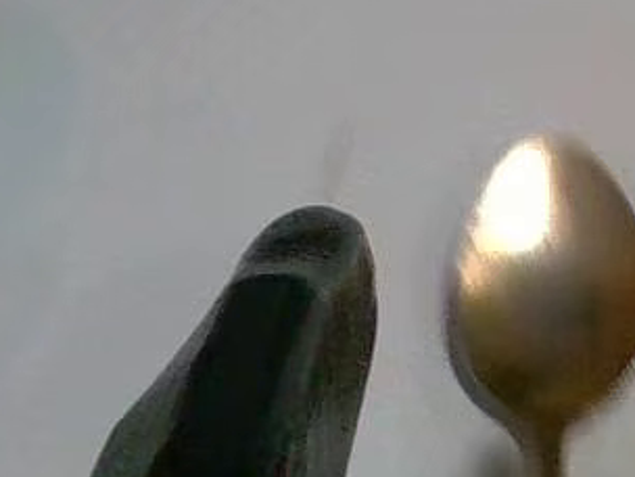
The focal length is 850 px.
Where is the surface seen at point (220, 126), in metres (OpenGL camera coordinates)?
(-0.025, 0.029, -0.228)

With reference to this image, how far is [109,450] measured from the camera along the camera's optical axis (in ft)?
0.234

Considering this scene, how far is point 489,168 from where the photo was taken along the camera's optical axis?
0.191 metres

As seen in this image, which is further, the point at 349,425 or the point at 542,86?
the point at 542,86

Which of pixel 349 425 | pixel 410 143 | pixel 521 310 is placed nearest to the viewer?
pixel 349 425

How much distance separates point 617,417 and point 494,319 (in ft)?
0.100

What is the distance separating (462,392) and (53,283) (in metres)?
0.104

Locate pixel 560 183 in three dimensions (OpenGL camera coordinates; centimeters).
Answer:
(5.3, 1.2, -18.2)

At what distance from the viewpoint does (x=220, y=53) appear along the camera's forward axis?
0.246 metres

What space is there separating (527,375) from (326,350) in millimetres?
92

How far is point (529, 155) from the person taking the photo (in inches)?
7.44

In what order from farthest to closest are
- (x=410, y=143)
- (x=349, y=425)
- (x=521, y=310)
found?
(x=410, y=143)
(x=521, y=310)
(x=349, y=425)

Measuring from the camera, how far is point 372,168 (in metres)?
0.203

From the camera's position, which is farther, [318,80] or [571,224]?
[318,80]

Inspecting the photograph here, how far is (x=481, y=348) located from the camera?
0.165 metres

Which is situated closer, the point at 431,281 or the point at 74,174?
the point at 431,281

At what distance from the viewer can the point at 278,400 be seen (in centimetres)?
6.8

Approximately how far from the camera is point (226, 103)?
0.233m

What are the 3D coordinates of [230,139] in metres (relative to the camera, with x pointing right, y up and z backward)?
(-0.022, 0.026, -0.224)

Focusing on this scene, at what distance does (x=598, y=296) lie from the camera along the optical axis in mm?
162

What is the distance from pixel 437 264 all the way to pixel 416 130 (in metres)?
0.041

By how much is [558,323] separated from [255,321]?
0.326ft

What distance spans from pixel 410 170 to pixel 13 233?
0.334 ft
